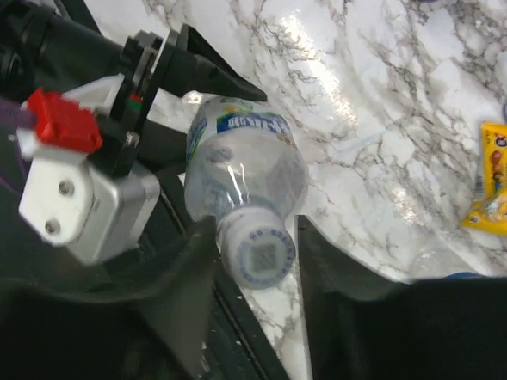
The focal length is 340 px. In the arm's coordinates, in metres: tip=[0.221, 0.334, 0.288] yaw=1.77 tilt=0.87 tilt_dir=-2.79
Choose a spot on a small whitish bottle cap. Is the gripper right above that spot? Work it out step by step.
Small whitish bottle cap: pixel (256, 245)
Where the gripper would land: (256, 222)
Error right in the image ≈ 0.004 m
Error up in the image ≈ -0.007 m
Image right, in the arm's axes = (cos(yaw), sin(yaw)) = (cos(1.77), sin(1.77)) = (-0.198, 0.980)
Image up, in the arm's axes = (-sin(yaw), cos(yaw)) = (-0.980, -0.198)
Move = error right × image right + error up × image up = 0.004 × (-0.198, 0.980) + (-0.007) × (-0.980, -0.198) = (0.006, 0.005) m
Target = tip + move = (0.221, 0.334) + (0.006, 0.005) = (0.227, 0.339) m
Length of the move = √(0.006² + 0.005²) = 0.008 m
Lined up (within 0.02 m)? 0.008 < 0.02, so yes
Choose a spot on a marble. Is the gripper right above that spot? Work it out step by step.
Marble: pixel (385, 82)
Where the gripper would land: (256, 222)
Error right in the image ≈ 0.095 m
Error up in the image ≈ 0.128 m
Image right, in the arm's axes = (cos(yaw), sin(yaw)) = (cos(1.77), sin(1.77)) = (-0.198, 0.980)
Image up, in the arm's axes = (-sin(yaw), cos(yaw)) = (-0.980, -0.198)
Move = error right × image right + error up × image up = 0.095 × (-0.198, 0.980) + 0.128 × (-0.980, -0.198) = (-0.144, 0.068) m
Target = tip + move = (0.221, 0.334) + (-0.144, 0.068) = (0.077, 0.402) m
Length of the move = √((-0.144)² + 0.068²) = 0.159 m
Lined up (within 0.02 m)? 0.159 ≥ 0.02, so no
